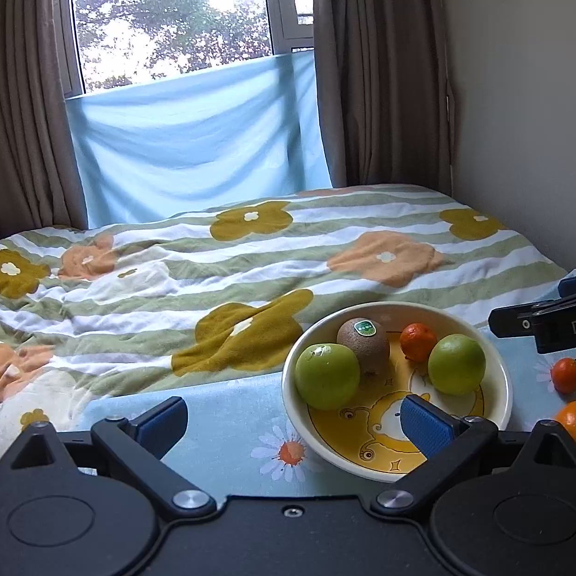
Jaw opening for the green apple at (328, 369)?
[a] 2 centimeters
[b] 4 centimeters
[c] 5 centimeters
[c] 5 centimeters
What's the distance to the bowl from the camera position?
[a] 50 centimeters
[b] 14 centimeters
[c] 8 centimeters
[d] 27 centimeters
[d] 27 centimeters
Which has the lower depth value, the flowered striped blanket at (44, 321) or the green apple at (328, 369)?
[a] the green apple
[b] the flowered striped blanket
[a] the green apple
